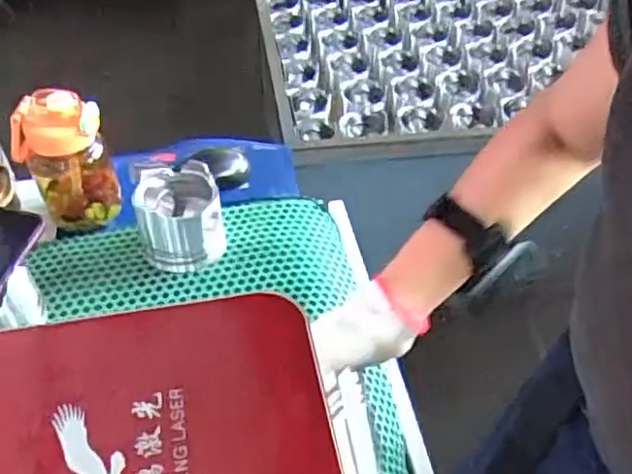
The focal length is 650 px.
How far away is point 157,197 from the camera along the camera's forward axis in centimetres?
73.7

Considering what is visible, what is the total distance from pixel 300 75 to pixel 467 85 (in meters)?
0.357

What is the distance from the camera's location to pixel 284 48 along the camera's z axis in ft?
4.724

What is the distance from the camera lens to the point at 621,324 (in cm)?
31.1

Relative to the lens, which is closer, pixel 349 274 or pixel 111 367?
pixel 111 367

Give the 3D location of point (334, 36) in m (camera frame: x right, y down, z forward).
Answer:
(0.042, -0.458, 1.491)

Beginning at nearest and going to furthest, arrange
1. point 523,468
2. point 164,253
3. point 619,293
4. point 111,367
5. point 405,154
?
point 111,367 → point 619,293 → point 523,468 → point 164,253 → point 405,154

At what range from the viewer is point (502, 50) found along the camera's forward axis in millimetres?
1482

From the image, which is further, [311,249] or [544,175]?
[311,249]

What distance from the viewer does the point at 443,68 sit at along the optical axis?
143.6cm

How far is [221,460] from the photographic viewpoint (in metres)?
0.176

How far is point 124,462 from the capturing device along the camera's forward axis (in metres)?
0.175

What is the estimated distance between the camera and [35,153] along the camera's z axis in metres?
0.705

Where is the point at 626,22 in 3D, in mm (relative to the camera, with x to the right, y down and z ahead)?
(159, -110, 334)

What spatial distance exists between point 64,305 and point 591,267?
553 millimetres

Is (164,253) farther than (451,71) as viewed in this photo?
No

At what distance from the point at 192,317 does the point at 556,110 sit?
346mm

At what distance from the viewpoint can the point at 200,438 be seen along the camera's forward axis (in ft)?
0.592

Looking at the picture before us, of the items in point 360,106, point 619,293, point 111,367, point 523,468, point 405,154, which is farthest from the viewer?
point 360,106

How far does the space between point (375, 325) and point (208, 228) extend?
0.295 metres

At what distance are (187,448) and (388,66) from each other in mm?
1312

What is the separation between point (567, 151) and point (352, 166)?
61.5cm

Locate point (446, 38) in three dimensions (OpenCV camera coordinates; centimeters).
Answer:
(30.0, -45.9, 150.6)
